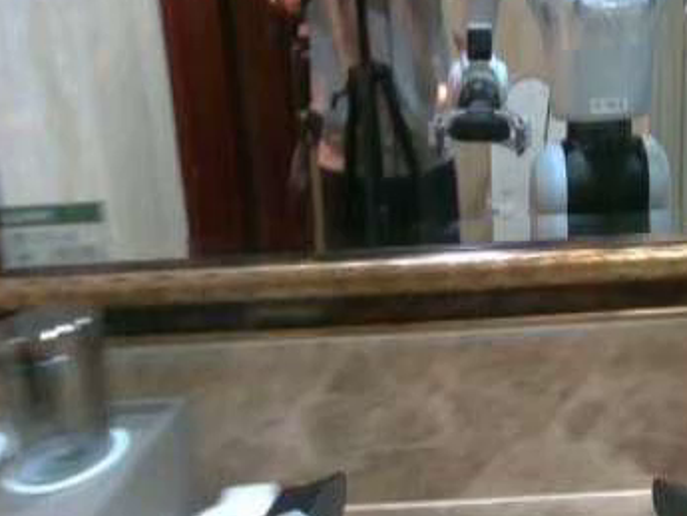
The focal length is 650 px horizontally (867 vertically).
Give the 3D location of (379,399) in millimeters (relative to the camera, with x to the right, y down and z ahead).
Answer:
(31, 88, 541)

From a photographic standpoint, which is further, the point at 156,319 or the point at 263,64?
the point at 263,64

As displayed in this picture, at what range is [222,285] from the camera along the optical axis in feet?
1.764

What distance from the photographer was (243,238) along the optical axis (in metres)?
1.934

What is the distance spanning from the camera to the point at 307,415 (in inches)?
21.86

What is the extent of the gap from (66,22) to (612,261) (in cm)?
78.5

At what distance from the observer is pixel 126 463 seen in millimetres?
493

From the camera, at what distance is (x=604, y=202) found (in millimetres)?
740

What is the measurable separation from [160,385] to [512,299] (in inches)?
11.65

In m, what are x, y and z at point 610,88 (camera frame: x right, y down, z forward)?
(0.313, -0.151, 0.726)

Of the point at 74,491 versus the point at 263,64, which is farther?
the point at 263,64

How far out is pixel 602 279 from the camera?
481 millimetres

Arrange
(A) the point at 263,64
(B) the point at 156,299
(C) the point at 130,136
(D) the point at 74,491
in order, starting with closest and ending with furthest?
(D) the point at 74,491, (B) the point at 156,299, (C) the point at 130,136, (A) the point at 263,64

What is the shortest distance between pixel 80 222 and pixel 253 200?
1351mm

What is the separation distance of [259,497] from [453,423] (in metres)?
0.165

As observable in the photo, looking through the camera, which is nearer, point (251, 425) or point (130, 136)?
point (251, 425)

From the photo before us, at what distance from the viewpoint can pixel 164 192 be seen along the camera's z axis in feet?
3.868

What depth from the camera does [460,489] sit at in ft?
1.781

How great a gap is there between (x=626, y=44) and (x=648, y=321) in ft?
1.076

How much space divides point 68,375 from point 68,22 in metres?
0.578

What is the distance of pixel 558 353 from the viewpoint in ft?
1.659

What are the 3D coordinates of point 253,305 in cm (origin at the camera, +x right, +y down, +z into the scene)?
(-6.9, 2.9, 54.5)

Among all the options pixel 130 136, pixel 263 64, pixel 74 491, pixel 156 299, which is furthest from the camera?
pixel 263 64
